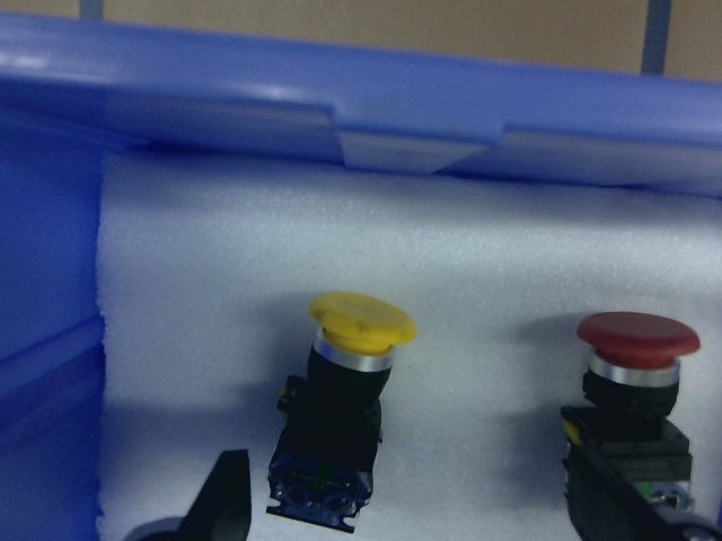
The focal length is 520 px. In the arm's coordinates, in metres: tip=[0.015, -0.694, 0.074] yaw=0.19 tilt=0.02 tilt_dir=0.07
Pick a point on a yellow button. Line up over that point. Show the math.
Yellow button: pixel (359, 324)
Spot straight below the gripper: (392, 399)
Offset right in the picture: about -0.013 m
Offset up in the picture: about 0.038 m
Picture right, in the arm's axes = (cos(yaw), sin(yaw)) = (cos(0.19), sin(0.19)) = (0.982, 0.189)
Picture up, in the arm's axes = (-sin(yaw), cos(yaw)) = (-0.189, 0.982)
Move = offset right * picture right + offset up * picture up = -0.013 * (0.982, 0.189) + 0.038 * (-0.189, 0.982) = (-0.020, 0.035) m
Goal = tip + move = (0.015, -0.694) + (-0.020, 0.035) = (-0.005, -0.659) m
Distance to move = sqrt((-0.020)^2 + 0.035^2) = 0.040 m
Lined up before moving (within 0.02 m)? 0.040 >= 0.02, so no
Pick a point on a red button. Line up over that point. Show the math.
Red button: pixel (627, 338)
Spot straight below the gripper: (392, 399)
Offset right in the picture: about 0.077 m
Offset up in the picture: about 0.032 m
Picture right, in the arm's axes = (cos(yaw), sin(yaw)) = (cos(0.19), sin(0.19)) = (0.982, 0.189)
Picture up, in the arm's axes = (-sin(yaw), cos(yaw)) = (-0.189, 0.982)
Move = offset right * picture right + offset up * picture up = 0.077 * (0.982, 0.189) + 0.032 * (-0.189, 0.982) = (0.070, 0.046) m
Goal = tip + move = (0.015, -0.694) + (0.070, 0.046) = (0.085, -0.648) m
Distance to move = sqrt(0.070^2 + 0.046^2) = 0.084 m
Lined up before moving (within 0.02 m)? 0.084 >= 0.02, so no
